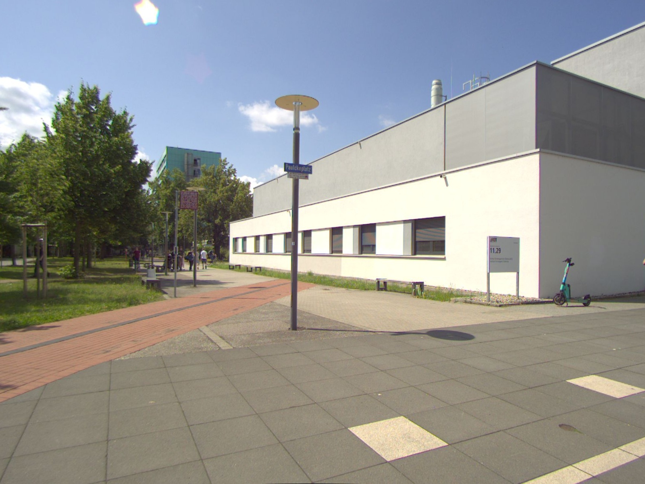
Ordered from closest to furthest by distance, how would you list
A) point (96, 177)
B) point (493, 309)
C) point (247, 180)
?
point (493, 309) < point (96, 177) < point (247, 180)

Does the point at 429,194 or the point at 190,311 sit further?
the point at 429,194

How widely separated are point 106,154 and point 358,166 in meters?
14.0

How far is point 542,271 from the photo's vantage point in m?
12.4

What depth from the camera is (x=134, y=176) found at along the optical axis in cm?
1845

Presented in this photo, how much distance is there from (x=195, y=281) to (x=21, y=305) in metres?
9.37

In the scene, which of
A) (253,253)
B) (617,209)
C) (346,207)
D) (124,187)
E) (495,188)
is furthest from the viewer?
(253,253)

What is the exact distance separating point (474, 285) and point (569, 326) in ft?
21.5

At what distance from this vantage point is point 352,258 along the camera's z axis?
21263 mm

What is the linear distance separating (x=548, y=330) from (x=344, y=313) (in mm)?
3981

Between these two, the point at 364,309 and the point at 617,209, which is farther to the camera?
the point at 617,209

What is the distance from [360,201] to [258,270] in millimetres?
10213

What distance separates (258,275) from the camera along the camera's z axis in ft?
78.3

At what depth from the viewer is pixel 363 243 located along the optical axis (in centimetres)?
2141

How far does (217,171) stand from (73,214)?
144 ft

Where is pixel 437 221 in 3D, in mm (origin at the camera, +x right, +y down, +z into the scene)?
(4624, -809, 16129)

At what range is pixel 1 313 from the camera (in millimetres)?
8141

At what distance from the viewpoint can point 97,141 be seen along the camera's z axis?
711 inches

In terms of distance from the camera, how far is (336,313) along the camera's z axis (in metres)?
8.85

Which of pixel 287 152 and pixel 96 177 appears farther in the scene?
pixel 96 177

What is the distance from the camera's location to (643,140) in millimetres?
18340

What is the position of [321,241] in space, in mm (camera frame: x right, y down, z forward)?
(-81, -16, 24673)

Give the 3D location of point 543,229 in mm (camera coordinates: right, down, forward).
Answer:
(6822, -370, 12411)
